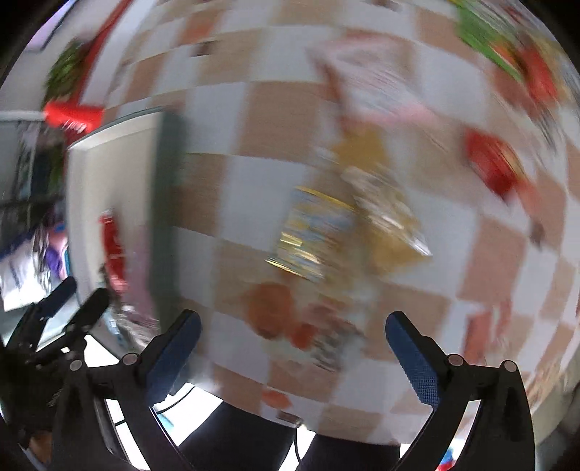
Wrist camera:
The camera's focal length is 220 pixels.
sensor-to-point at (206, 146) distance: 149 millimetres
the point at (236, 133) z distance from camera: 141 millimetres
range delta the point at (276, 260) minus the point at (377, 135): 32 millimetres
nearest pick (the point at (205, 303), the point at (414, 115)): the point at (414, 115)
the point at (154, 180) depth (from camera): 137 millimetres
